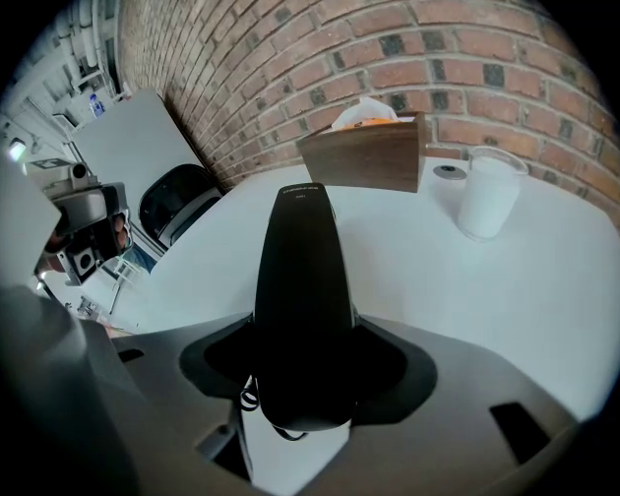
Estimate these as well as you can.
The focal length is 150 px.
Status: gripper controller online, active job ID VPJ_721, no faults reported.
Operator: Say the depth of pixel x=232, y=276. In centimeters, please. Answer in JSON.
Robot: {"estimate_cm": 21.8}
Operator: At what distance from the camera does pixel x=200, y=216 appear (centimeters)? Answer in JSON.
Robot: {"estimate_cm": 68.9}
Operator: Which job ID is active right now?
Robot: VPJ_721
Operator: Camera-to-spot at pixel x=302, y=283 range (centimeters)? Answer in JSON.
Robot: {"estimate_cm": 9.5}
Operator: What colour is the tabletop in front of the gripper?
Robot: White
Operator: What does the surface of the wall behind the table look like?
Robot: It is reddish brick with lighter mortar lines and some dark bricks scattered through it.
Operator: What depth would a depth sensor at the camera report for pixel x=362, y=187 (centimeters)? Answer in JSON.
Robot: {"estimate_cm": 23.5}
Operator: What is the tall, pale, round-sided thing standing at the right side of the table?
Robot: A cup or glass
